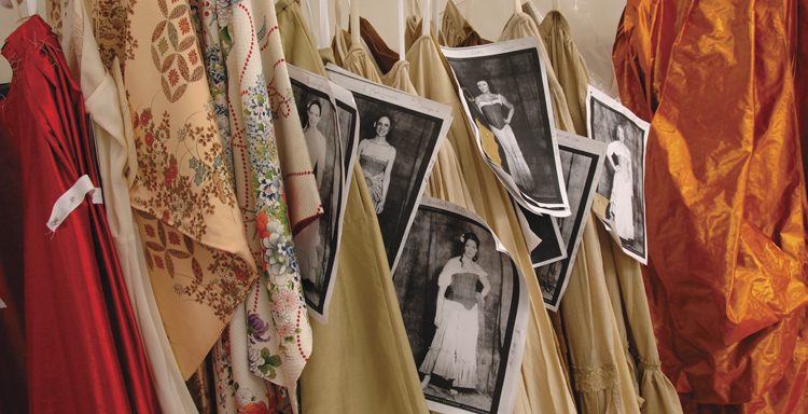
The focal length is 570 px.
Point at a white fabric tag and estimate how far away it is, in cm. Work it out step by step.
Location: (69, 202)
Opposite edges: (47, 228), (88, 177)
Size in the image = √((88 - 47)² + (228 - 177)²) = 65 px
Actual size ≈ 6.3 cm
Distance = focal length · actual size / size in the image = 570 · 6.3 / 65 = 55.2 cm
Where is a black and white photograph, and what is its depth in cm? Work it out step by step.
Location: (328, 184)
Opposite edges: (315, 74), (323, 322)
Size in the image = √((323 - 315)² + (322 - 74)²) = 248 px
Actual size ≈ 28.3 cm
Distance = focal length · actual size / size in the image = 570 · 28.3 / 248 = 65.0 cm
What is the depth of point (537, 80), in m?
0.846
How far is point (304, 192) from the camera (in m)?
0.627
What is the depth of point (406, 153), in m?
0.715
